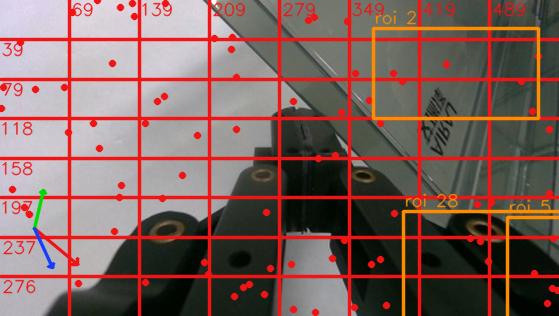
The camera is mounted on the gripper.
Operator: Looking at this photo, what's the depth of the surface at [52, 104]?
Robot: approx. 10.4 cm
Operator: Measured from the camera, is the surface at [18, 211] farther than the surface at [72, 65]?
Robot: no
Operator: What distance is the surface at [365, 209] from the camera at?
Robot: approx. 6.6 cm
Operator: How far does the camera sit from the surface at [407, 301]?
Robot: approx. 4.8 cm
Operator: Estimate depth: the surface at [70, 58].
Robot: approx. 11.3 cm
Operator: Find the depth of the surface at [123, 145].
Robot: approx. 10.5 cm
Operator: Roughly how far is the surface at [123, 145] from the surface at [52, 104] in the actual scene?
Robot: approx. 3.0 cm
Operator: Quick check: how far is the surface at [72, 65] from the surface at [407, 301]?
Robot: approx. 13.6 cm
